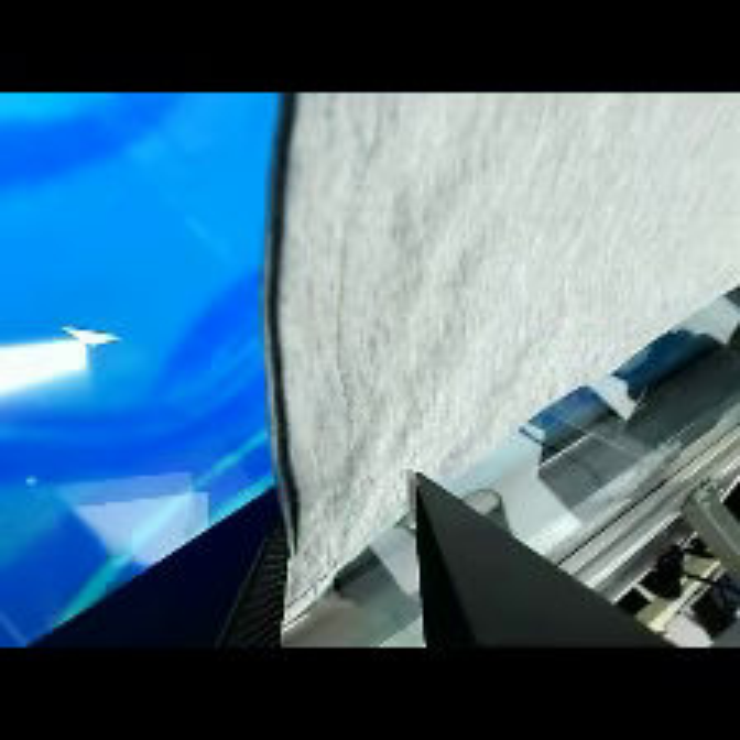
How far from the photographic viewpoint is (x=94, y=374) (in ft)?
0.550

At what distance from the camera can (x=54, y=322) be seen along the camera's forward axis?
15.1cm

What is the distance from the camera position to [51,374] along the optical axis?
16.0 centimetres

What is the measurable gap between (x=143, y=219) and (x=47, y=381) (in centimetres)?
4.0

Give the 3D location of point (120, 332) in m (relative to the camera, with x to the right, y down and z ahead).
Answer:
(-0.046, -0.010, 0.164)

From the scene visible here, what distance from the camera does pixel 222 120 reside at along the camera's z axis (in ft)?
0.468

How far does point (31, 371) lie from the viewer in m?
0.156

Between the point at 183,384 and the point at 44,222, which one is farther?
the point at 183,384

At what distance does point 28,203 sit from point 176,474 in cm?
9.9

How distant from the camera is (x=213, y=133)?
143mm

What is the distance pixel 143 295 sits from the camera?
0.527ft

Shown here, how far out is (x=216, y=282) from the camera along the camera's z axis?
17.2 cm

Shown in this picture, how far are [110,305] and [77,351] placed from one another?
12mm

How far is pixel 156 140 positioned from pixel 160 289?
3.5 cm

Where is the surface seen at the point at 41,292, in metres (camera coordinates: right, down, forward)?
(-0.055, -0.016, 0.144)

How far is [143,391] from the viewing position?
0.595 feet

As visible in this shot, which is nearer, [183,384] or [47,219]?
[47,219]

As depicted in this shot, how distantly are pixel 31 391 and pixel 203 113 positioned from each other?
0.066 m

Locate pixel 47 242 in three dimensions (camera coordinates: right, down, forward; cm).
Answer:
(-5.2, -2.4, 13.8)
